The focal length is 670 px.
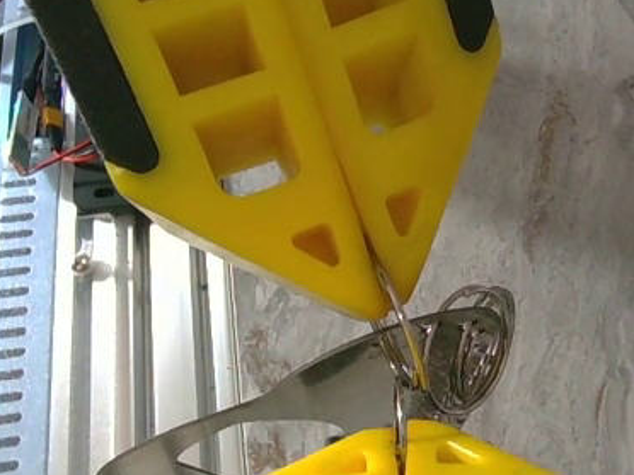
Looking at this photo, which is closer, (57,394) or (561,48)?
(57,394)

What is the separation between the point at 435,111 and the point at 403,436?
4.3 centimetres

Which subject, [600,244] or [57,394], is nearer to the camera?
[57,394]

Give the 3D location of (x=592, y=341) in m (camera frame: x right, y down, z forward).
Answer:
(0.148, 0.056, 0.346)

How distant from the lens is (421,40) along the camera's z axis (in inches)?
3.30

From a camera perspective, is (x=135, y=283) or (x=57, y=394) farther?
(x=135, y=283)

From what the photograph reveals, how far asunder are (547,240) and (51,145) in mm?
289

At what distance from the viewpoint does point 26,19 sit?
17.43 inches

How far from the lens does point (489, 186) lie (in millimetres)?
388

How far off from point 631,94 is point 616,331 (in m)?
0.166

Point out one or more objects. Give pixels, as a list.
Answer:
- keyring [469,343]

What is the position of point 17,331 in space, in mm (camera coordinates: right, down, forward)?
(-151, 47, 357)

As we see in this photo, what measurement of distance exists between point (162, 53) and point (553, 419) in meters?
0.307

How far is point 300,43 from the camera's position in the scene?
0.268 feet

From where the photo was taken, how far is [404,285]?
0.089 m

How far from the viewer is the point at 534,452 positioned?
0.324 meters

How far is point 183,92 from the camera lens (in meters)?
0.088

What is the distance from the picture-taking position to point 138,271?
0.370 m
